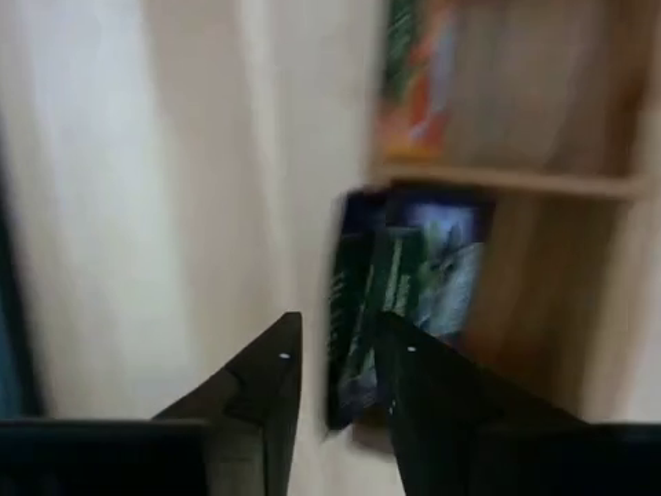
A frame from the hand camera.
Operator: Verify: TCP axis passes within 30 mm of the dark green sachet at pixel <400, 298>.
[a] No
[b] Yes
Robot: [b] Yes
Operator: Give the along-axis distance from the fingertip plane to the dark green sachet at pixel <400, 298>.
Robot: 1.8 cm
